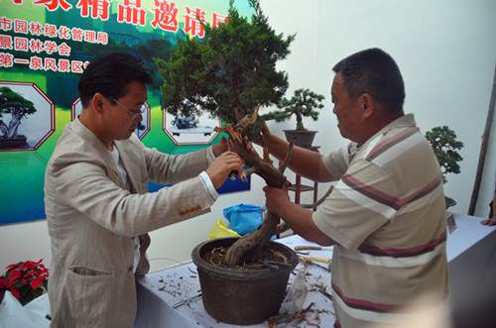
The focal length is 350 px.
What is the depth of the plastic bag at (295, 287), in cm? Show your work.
Edges: (307, 265), (288, 315)
Real size ≈ 19.0 cm
Size in pixels = √((307 - 288)² + (315 - 265)²) = 53 px
Depth = focal length · real size / size in pixels = 350 · 19.0 / 53 = 125.5 cm
